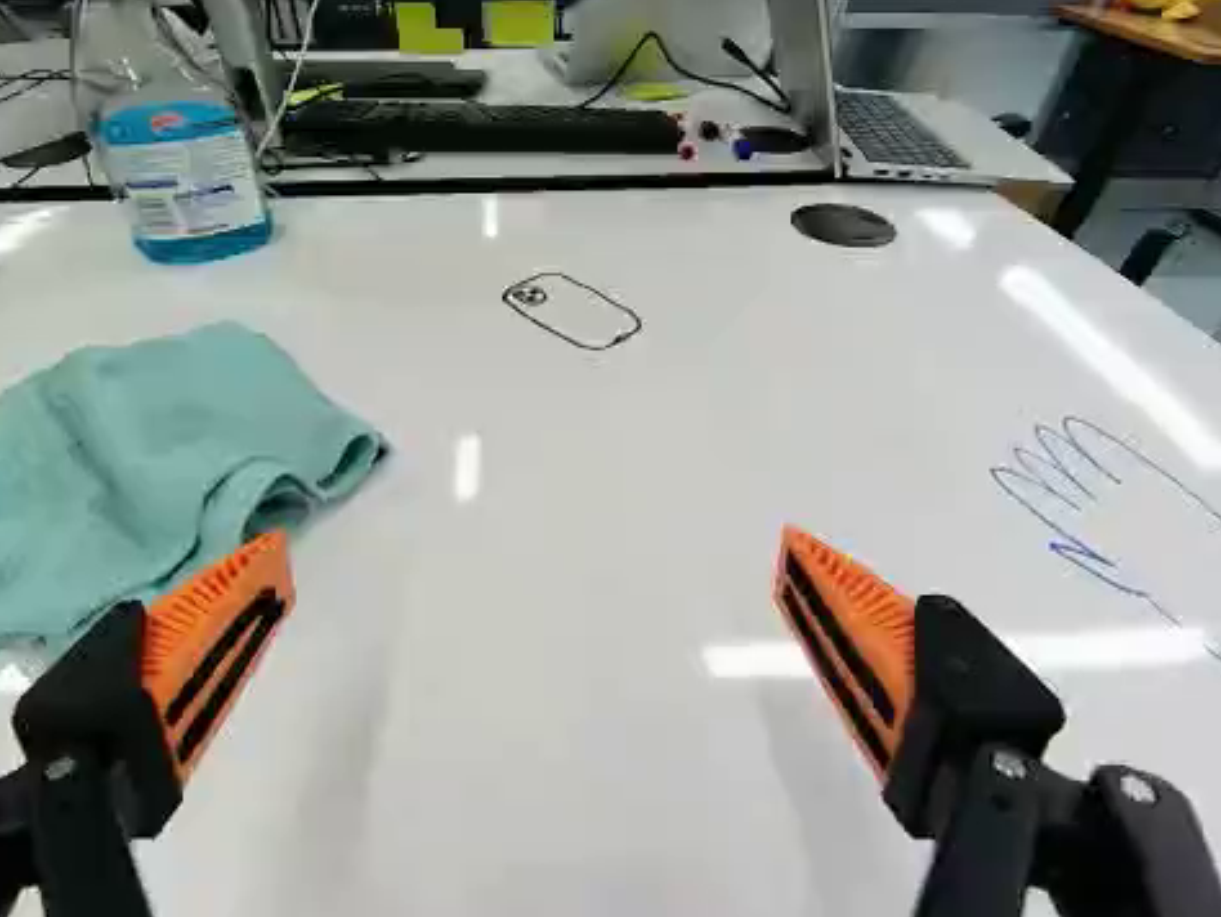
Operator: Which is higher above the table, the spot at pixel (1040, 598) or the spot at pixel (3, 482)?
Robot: The spot at pixel (3, 482).
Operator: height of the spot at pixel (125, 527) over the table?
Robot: 1.9 cm.
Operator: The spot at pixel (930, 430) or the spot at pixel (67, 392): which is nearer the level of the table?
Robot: The spot at pixel (930, 430).
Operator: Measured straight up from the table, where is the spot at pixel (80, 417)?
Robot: 2.8 cm.
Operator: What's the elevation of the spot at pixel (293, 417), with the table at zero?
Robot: 1.9 cm.
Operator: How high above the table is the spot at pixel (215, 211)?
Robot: 3.4 cm.
